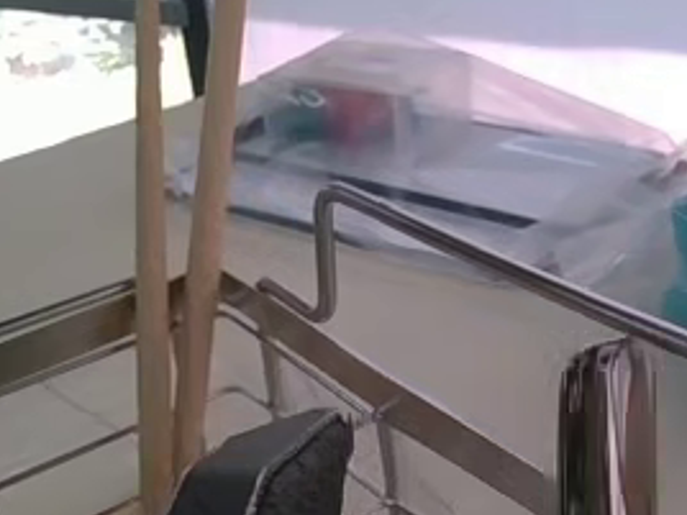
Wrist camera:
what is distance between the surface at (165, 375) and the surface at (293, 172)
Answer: 42.9 cm
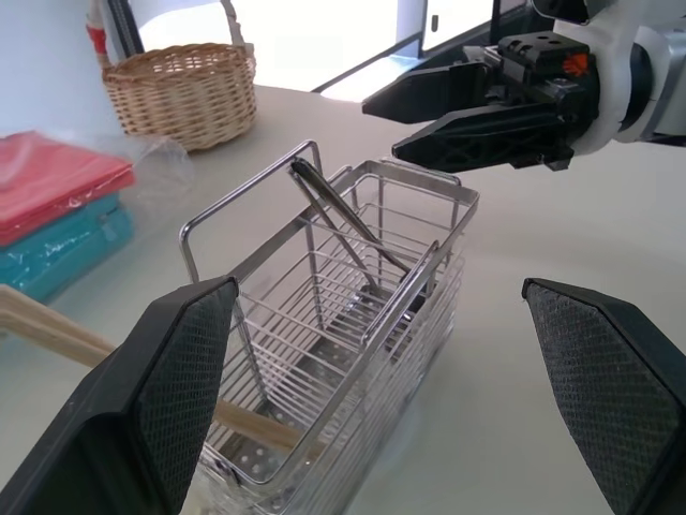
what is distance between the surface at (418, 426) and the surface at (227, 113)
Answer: 47.6 cm
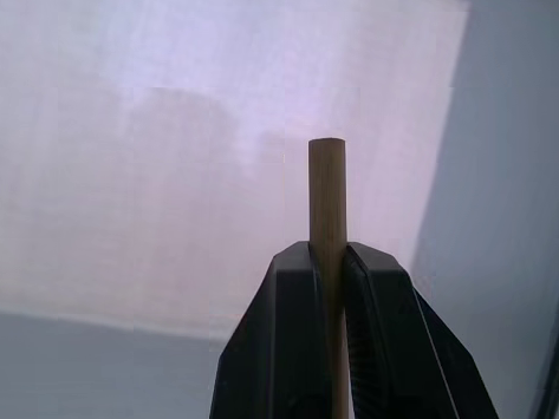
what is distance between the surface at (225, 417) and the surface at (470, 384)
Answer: 3.5 cm
